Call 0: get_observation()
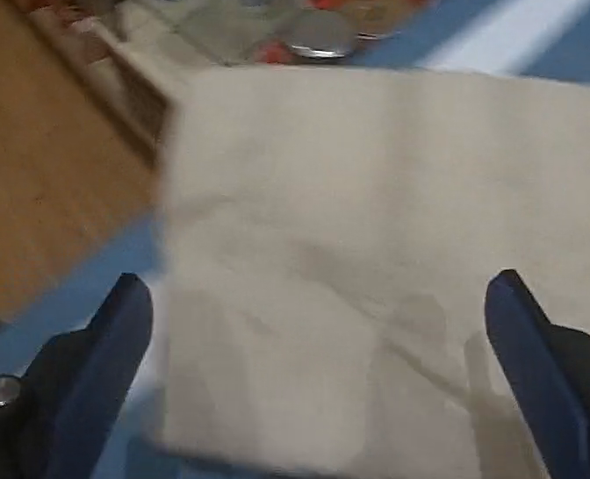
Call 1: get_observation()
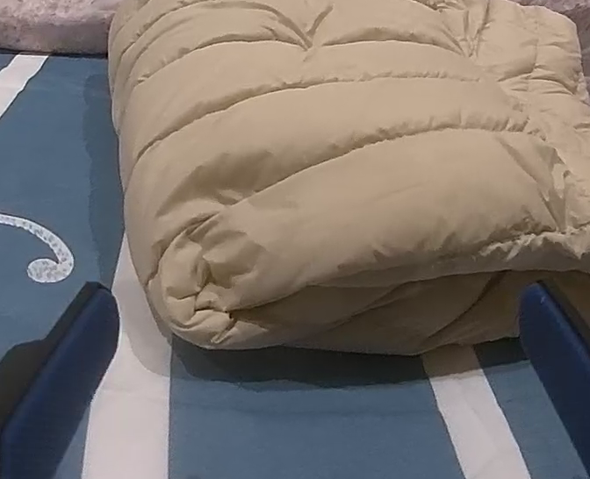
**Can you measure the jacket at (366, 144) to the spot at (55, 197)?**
16.5 centimeters

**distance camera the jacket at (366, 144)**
18.8 centimeters

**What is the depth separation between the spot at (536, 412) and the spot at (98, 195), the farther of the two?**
6.2 centimeters

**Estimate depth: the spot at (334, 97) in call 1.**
20.3 centimeters

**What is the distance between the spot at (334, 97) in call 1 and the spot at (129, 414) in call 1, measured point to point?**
14.1 centimeters

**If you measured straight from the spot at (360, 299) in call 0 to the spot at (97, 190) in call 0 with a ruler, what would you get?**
114.1 centimeters

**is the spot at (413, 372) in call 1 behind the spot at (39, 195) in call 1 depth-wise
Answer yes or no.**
No

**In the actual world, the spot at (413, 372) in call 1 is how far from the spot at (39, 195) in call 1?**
20.0 centimeters

